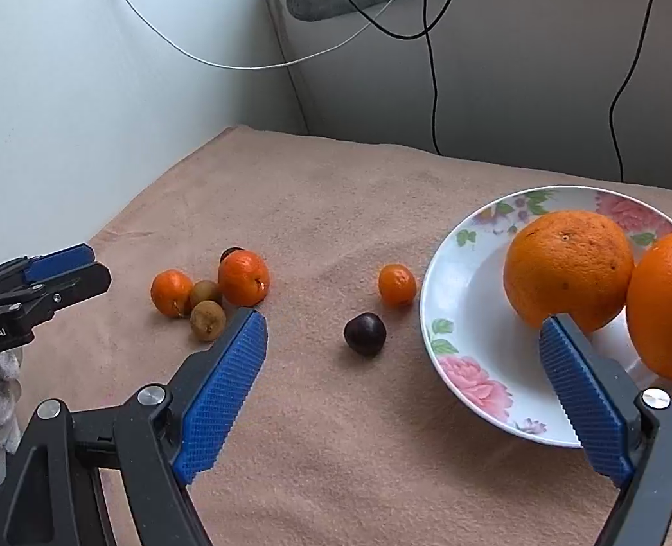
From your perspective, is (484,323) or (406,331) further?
(406,331)

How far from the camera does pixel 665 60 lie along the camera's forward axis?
0.246 meters

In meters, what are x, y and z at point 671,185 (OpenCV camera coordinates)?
(0.391, -0.089, 0.333)

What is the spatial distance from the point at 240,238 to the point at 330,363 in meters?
0.165

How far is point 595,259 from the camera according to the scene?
0.160 metres

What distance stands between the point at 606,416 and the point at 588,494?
12.5cm

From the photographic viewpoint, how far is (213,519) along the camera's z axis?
18.8cm

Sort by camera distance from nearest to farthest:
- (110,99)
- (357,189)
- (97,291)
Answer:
(97,291), (357,189), (110,99)

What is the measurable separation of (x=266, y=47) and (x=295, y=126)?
15.0 centimetres

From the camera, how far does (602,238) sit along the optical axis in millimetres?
164

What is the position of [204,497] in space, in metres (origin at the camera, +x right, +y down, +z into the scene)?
(-0.082, 0.135, 0.199)

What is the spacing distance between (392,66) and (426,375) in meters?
0.405

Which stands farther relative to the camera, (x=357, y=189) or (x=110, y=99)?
(x=110, y=99)

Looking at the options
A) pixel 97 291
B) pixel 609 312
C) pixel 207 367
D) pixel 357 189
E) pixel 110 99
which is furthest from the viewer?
pixel 110 99

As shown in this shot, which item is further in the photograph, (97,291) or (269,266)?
(269,266)

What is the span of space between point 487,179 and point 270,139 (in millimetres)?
284

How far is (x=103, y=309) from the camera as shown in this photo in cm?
34.3

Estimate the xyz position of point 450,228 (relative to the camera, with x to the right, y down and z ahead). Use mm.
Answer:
(86, -33, 287)

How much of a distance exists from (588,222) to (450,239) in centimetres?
8.7

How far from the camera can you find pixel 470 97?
42.3cm

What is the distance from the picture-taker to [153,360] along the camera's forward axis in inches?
11.14

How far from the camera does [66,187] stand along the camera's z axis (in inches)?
14.98

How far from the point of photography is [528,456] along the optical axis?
0.544ft
